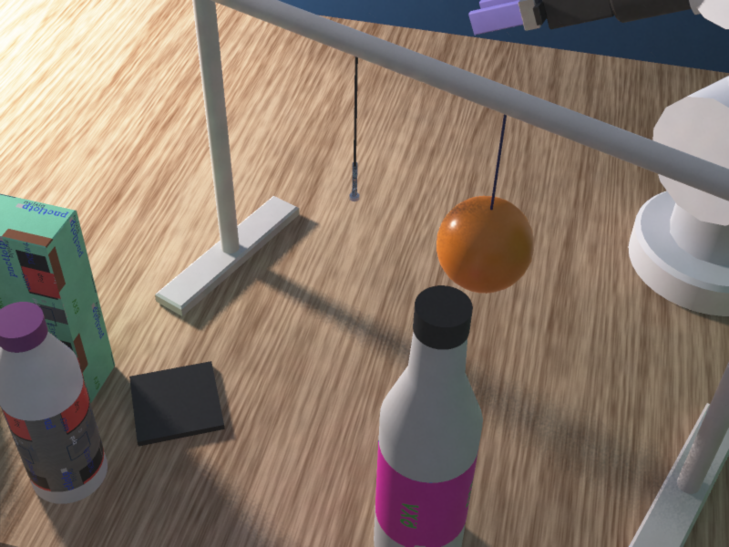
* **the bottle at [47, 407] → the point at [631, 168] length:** 0.616 metres
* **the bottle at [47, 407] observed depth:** 0.597 metres
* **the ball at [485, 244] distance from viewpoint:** 0.623 metres
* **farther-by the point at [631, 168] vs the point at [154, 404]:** 0.230 metres
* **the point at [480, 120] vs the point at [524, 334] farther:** the point at [480, 120]
